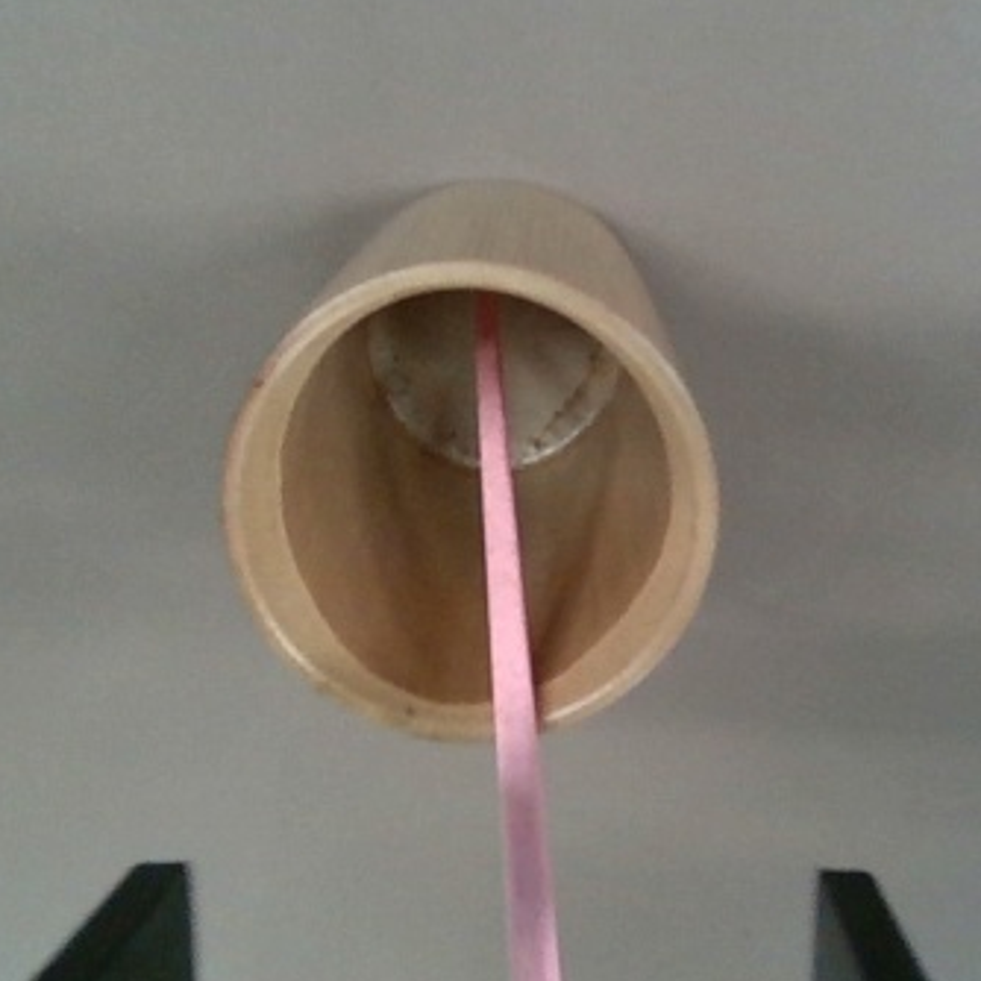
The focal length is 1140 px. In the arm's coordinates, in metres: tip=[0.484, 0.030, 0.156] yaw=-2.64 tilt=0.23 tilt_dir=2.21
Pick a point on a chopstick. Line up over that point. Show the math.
Chopstick: at (524, 776)
Spot straight below the gripper: (515, 852)
Gap right in the image ≈ 0.002 m
Gap up in the image ≈ 0.005 m
Image right, in the arm's axes = (cos(yaw), sin(yaw)) = (cos(-2.64), sin(-2.64)) = (-0.877, -0.481)
Image up, in the arm's axes = (-sin(yaw), cos(yaw)) = (0.481, -0.877)
Move = gap right × image right + gap up × image up = 0.002 × (-0.877, -0.481) + 0.005 × (0.481, -0.877) = (0.001, -0.005) m
New position = tip + move = (0.484, 0.030) + (0.001, -0.005) = (0.485, 0.025) m
Length of the move = √(0.001² + (-0.005)²) = 0.005 m
Lined up to begin with (within 0.02 m)? 0.005 < 0.02, so yes
